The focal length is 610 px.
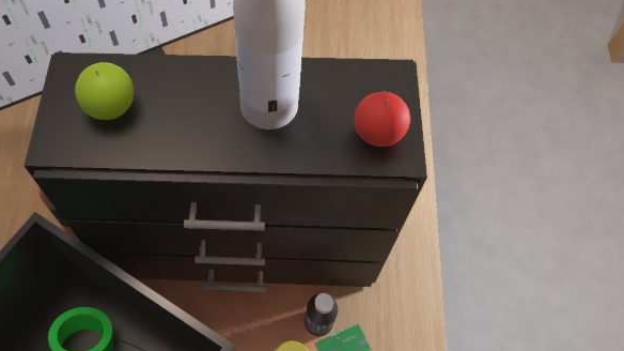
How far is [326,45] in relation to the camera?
54.47 inches

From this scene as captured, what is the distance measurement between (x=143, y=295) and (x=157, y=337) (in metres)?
0.205

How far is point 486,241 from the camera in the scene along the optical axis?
7.218ft

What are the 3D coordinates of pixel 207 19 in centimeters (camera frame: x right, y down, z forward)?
(-22.0, -32.8, 126.4)

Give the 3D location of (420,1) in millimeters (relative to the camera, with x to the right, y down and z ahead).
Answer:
(253, -408, 1459)

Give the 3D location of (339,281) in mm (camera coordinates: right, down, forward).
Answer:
(48, 190, 1093)

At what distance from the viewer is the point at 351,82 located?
0.823 m

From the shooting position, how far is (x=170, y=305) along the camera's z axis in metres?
0.862

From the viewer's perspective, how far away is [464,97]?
2.485 m

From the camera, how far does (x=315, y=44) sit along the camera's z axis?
4.539 feet

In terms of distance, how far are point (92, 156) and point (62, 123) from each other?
68 mm

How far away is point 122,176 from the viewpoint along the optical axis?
0.747m

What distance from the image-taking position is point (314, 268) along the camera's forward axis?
102.8cm

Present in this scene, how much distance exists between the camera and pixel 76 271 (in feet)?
3.596
